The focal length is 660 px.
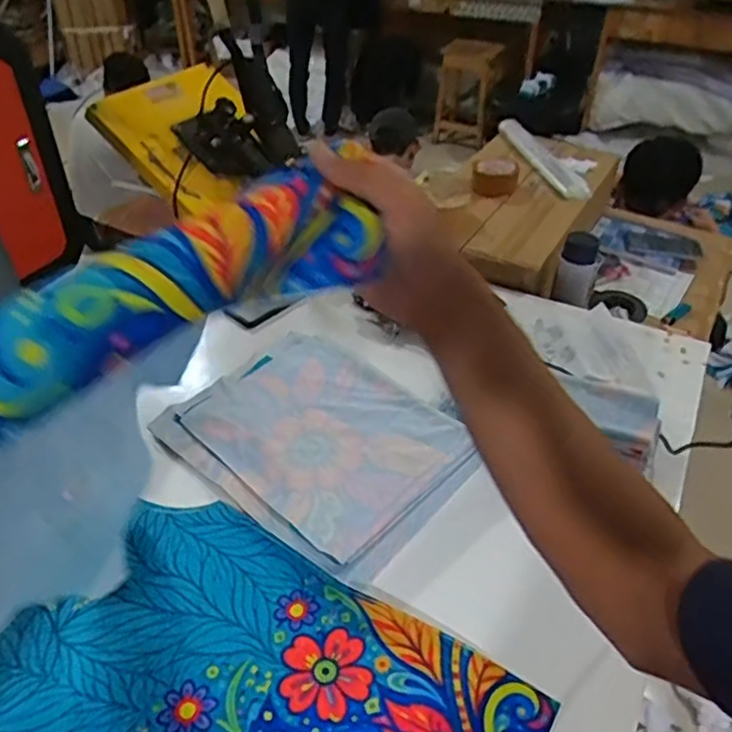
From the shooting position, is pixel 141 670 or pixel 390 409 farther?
pixel 390 409

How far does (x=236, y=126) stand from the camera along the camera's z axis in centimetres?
143.8

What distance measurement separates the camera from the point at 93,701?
663 millimetres

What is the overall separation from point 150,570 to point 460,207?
88.0cm

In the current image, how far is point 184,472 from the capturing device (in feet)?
2.900

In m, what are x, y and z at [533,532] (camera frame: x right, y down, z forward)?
(0.111, 0.110, 0.439)

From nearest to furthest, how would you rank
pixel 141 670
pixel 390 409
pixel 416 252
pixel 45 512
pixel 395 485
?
pixel 416 252 → pixel 45 512 → pixel 141 670 → pixel 395 485 → pixel 390 409

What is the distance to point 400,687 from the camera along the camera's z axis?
26.68 inches

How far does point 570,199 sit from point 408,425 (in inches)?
30.62

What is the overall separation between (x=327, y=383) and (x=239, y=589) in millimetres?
321

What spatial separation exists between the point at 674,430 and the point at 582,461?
2.017 feet

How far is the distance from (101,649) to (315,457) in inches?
12.64

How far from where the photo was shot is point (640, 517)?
414mm

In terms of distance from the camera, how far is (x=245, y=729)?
648 millimetres

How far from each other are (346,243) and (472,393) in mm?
131

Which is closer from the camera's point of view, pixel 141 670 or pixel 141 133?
pixel 141 670

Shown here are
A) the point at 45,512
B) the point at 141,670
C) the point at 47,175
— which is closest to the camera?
the point at 45,512

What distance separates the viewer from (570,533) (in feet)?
1.352

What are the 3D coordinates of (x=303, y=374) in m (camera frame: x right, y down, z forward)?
(-0.092, 0.013, 0.973)

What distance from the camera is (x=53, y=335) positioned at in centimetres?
25.5

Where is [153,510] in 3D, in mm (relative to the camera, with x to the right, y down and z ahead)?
(-267, 182, 831)

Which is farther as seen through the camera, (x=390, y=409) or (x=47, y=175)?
(x=47, y=175)

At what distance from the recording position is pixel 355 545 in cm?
75.5
